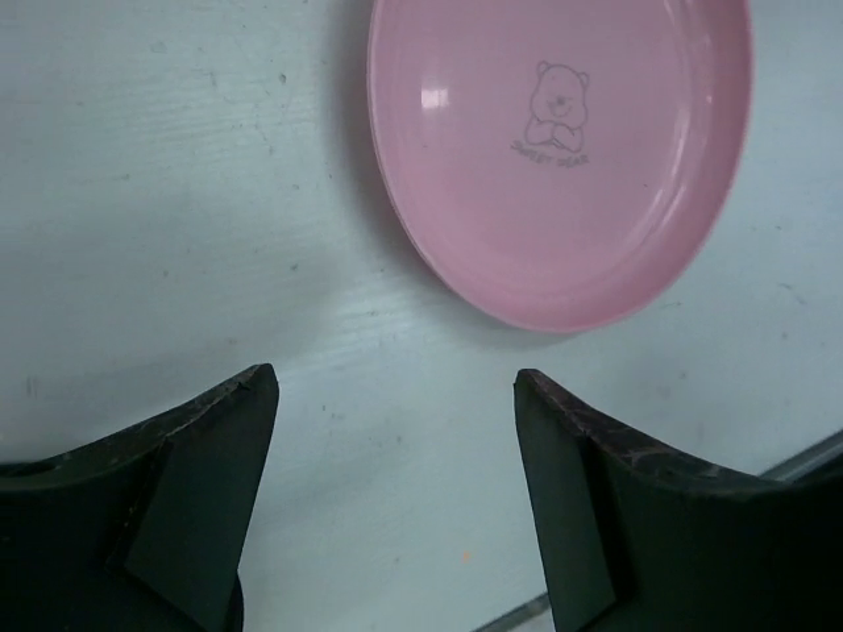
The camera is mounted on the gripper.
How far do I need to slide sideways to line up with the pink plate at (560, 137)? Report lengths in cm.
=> right 7.5 centimeters
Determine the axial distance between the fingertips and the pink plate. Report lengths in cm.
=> 14.0 centimeters
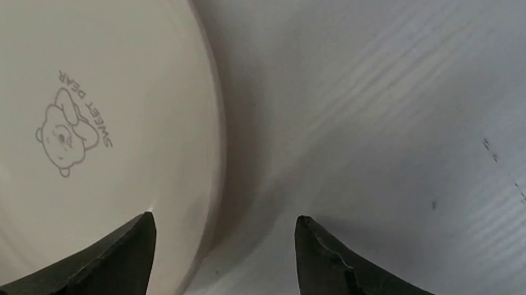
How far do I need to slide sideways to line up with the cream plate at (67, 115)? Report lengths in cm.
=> left 7.9 centimeters
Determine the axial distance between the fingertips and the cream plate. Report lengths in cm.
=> 6.8 centimeters
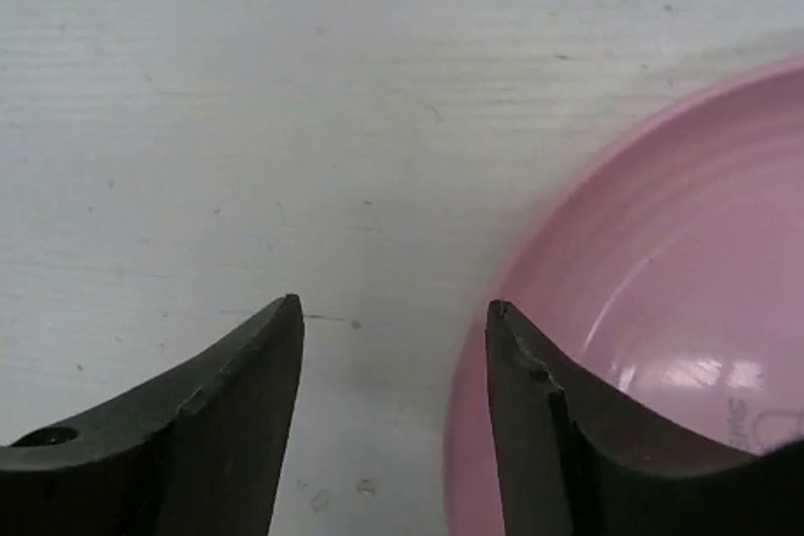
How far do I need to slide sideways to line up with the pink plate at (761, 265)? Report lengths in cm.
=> right 9.1 centimeters
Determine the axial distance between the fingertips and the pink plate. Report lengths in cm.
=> 2.2 centimeters
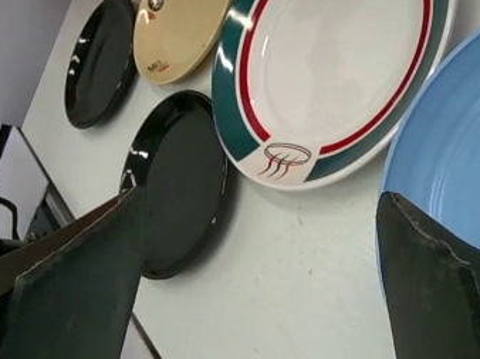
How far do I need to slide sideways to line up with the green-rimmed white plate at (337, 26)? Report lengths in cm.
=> right 3.9 centimeters
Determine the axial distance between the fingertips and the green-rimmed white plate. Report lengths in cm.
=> 20.9 centimeters
